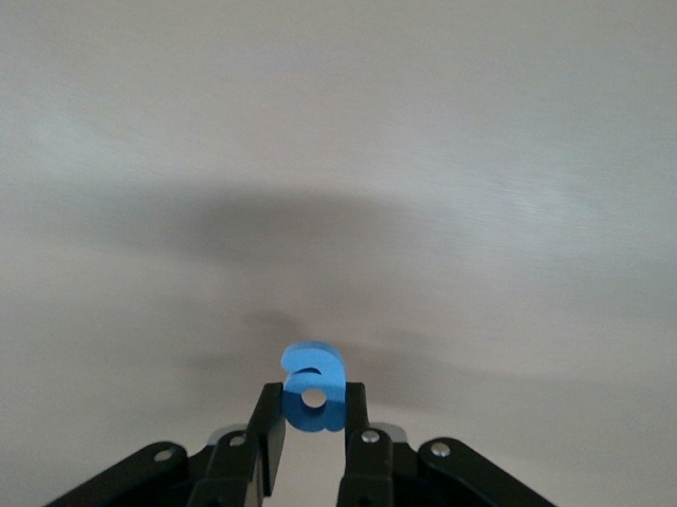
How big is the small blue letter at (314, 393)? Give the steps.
Actual span ≈ 3.2 cm
Endpoints: (314, 341), (314, 432)
Span in pixels = 432 − 341 = 91 px
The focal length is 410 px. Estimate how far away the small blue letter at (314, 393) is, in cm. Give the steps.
Depth = focal length × actual span / span in pixels = 410 × 3.2 / 91 = 14.4 cm
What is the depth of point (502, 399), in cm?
20.1
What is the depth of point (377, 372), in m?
0.205
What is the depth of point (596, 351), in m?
0.195
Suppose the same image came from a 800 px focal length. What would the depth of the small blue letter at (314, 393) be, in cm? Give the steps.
Depth = focal length × actual span / span in pixels = 800 × 3.2 / 91 = 28.1 cm
